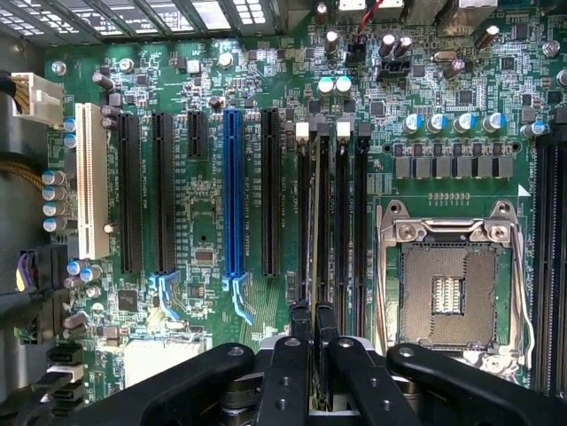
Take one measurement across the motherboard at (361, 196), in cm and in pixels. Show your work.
Actual span ≈ 27.2 cm
Edge pixels: (45, 209), (537, 190)
Span in pixels = √((537 - 45)² + (209 - 190)²) = 492 px
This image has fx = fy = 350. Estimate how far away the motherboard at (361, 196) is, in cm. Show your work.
Depth = focal length × actual span / span in pixels = 350 × 27.2 / 492 = 19.3 cm
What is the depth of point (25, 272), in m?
0.18
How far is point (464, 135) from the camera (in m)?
0.18
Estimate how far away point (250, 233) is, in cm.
19.8
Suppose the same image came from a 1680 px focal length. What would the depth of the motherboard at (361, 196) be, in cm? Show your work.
Depth = focal length × actual span / span in pixels = 1680 × 27.2 / 492 = 92.9 cm
